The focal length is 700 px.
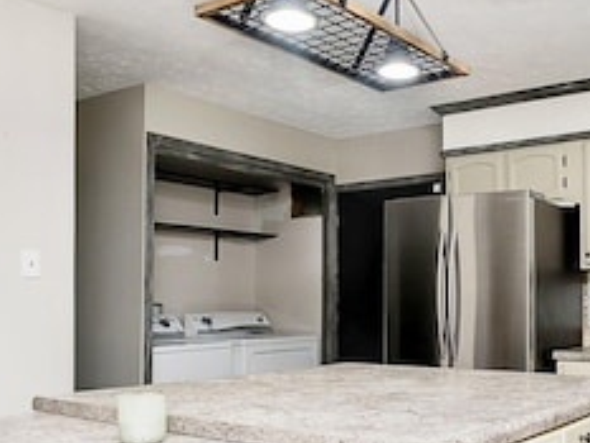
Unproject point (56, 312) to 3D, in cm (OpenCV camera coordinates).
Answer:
(-98, 42, 327)

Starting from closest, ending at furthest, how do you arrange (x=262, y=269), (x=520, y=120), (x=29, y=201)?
(x=29, y=201)
(x=520, y=120)
(x=262, y=269)

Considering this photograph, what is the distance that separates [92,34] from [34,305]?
133 cm

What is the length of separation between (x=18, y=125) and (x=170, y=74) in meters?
1.16

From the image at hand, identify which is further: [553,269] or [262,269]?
[262,269]

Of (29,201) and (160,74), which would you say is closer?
(29,201)

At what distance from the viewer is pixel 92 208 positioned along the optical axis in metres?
4.64

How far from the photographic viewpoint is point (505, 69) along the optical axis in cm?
370

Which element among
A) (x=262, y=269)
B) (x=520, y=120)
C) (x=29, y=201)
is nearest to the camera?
(x=29, y=201)

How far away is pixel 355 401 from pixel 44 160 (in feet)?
6.88

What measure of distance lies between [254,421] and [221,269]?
4.36 m

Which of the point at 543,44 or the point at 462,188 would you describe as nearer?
the point at 543,44

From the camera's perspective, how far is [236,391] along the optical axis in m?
1.99

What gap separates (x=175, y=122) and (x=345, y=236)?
1.57m

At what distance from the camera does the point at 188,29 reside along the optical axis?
140 inches

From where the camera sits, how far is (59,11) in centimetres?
344

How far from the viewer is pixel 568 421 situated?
1.58 metres

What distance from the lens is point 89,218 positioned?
15.3 ft

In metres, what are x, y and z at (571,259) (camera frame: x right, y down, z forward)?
(1.59, 0.21, 3.78)

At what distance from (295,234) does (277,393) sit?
149 inches

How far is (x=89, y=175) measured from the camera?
4713mm

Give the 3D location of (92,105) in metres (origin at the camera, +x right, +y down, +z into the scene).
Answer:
(-1.17, -0.68, 4.79)

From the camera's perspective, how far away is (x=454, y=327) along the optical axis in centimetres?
374
